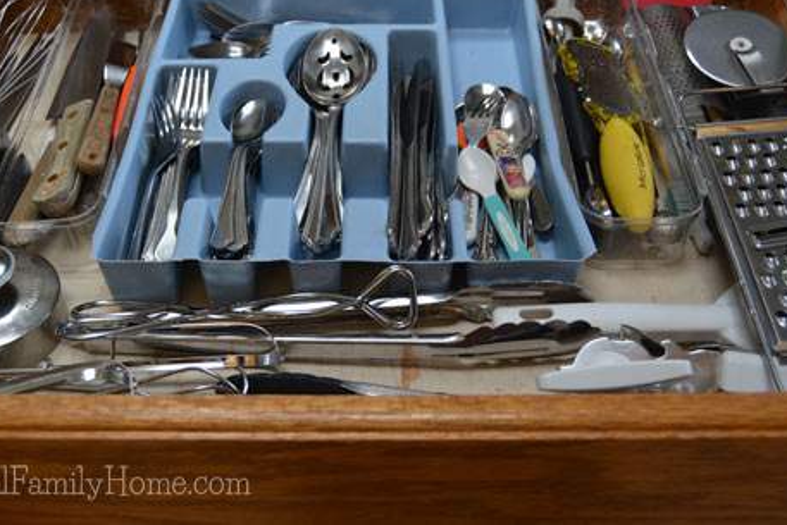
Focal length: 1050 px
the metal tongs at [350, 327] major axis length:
308 mm
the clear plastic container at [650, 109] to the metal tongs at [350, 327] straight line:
258 mm
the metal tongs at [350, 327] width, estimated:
36 mm
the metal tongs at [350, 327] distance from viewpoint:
620 mm
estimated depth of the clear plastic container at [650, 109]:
703 mm
